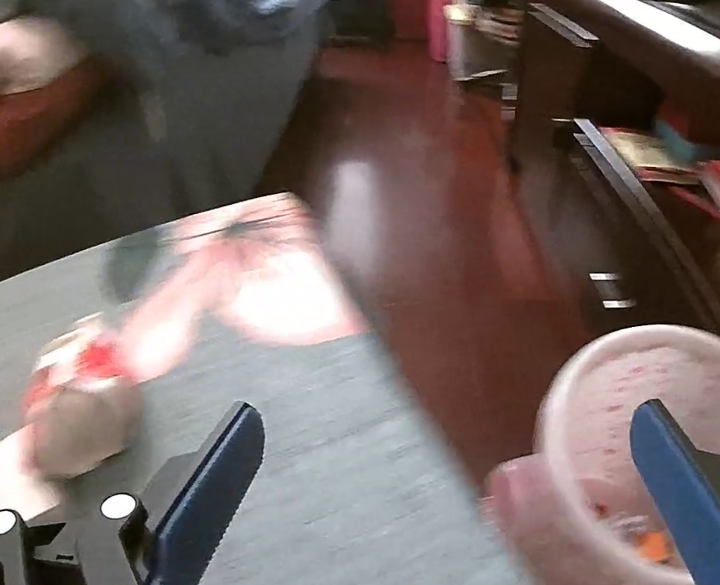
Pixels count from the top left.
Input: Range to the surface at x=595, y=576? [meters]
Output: 0.241
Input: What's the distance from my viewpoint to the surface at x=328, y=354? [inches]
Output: 9.3
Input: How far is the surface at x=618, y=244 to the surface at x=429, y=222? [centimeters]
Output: 62.4
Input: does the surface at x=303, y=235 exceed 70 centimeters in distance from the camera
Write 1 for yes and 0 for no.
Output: 0
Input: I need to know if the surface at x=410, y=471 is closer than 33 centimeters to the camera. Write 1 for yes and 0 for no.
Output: 1
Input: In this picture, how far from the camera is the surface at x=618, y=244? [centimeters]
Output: 66.4
